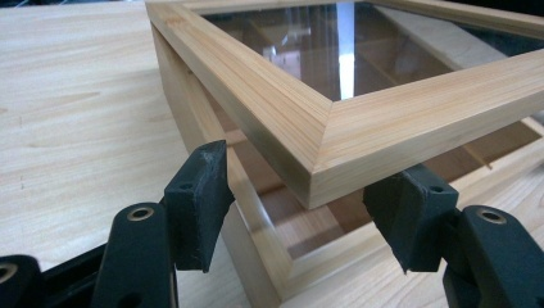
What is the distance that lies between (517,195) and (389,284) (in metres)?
0.164

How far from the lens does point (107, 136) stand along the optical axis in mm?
236

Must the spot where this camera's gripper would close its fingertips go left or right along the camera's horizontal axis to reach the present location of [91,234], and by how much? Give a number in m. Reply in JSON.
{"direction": "left", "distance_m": 0.129}

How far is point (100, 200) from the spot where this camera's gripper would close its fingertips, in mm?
160

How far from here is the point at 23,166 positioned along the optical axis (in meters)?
0.209

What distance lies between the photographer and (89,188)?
0.670 ft

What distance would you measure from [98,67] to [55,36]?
0.269 feet

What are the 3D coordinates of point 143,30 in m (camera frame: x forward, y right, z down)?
(0.349, -0.163, -0.157)

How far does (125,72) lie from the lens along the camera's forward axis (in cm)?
29.2

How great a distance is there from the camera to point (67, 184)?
0.204 meters

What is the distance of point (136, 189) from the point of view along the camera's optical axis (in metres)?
0.208

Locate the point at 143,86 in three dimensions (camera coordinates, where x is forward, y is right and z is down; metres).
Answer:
(0.281, -0.131, -0.069)

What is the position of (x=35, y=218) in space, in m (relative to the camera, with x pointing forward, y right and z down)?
(0.185, -0.159, 0.043)

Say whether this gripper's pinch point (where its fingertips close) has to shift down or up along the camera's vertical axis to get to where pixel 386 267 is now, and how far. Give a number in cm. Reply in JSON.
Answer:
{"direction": "down", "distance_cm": 7.1}

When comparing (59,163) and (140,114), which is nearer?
(59,163)

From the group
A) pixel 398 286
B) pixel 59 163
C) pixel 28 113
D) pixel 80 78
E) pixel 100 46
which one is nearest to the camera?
pixel 398 286

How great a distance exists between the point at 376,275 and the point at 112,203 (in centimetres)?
19.2

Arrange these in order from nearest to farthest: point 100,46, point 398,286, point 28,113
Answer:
1. point 398,286
2. point 28,113
3. point 100,46

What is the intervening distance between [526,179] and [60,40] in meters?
0.508

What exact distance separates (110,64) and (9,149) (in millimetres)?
127

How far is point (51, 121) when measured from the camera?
0.239m

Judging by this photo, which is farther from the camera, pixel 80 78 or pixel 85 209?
pixel 80 78

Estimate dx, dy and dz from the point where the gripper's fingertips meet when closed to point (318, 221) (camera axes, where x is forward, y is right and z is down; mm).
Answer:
(91, 25, 42)

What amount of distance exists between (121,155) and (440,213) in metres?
0.227

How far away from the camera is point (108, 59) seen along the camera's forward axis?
0.302m

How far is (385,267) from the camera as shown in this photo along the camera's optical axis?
192mm

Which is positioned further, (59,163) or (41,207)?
(59,163)
